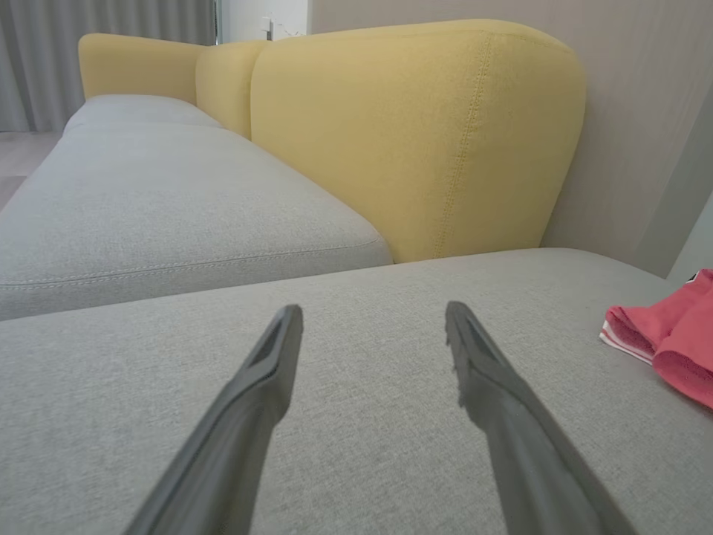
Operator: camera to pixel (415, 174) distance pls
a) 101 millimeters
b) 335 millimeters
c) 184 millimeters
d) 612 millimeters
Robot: d
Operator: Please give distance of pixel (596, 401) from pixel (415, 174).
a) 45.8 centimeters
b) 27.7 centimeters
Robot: a
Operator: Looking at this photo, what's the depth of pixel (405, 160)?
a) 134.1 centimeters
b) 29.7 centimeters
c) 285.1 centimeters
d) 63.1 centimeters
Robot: d
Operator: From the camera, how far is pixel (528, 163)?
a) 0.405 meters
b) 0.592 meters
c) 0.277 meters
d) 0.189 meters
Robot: b
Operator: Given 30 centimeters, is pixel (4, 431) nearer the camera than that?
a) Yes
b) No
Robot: a
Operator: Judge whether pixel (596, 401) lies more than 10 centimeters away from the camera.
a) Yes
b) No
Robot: a
